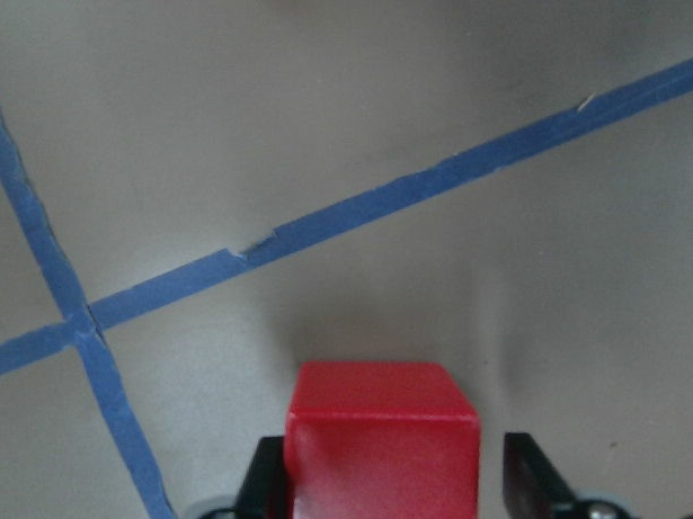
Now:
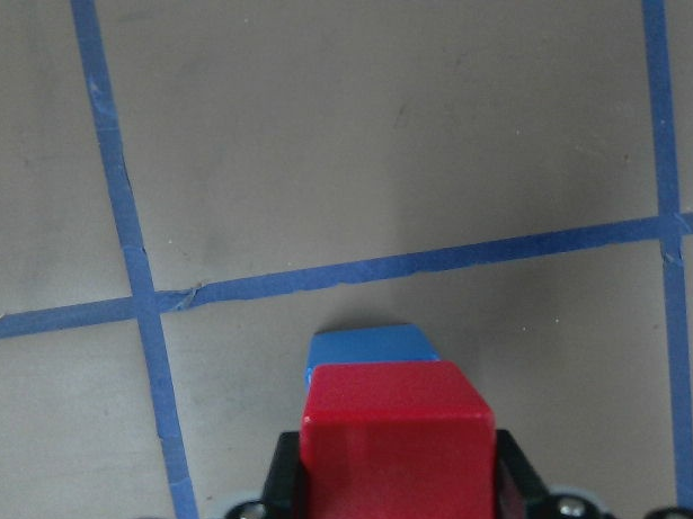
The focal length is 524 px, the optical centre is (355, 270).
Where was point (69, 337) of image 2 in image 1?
[674, 112]
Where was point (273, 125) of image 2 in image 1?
out of view
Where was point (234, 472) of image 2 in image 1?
out of view
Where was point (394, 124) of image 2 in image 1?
out of view
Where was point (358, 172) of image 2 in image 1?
out of view
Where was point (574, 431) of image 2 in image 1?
out of view
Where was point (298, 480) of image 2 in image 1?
on the gripper
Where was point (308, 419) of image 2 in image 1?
moved
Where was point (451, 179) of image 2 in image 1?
out of view
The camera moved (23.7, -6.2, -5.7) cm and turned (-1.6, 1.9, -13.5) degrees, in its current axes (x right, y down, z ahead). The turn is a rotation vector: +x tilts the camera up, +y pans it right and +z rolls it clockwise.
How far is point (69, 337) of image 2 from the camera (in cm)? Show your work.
Same point in image 1: (674, 112)
Lens distortion: small
Without the rotation = (674, 112) rotated by (1.6, -1.9, 13.5) degrees = (682, 176)
Disparity in x = 682 - 69 = 613 px
Pixels from centre = 682 - 355 = 327 px
Depth = (focal length * move right - pixels from centre * move ahead) / disparity = (524 * 23.7 - 327 * (-5.7)) / 613 = (12418.8 - (-1863.9)) / 613 = 14282.7 / 613 = 23.3 cm
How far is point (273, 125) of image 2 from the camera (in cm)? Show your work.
Same point in image 1: out of view, so can't triangulate
Estimated depth ≈ 22.4 cm
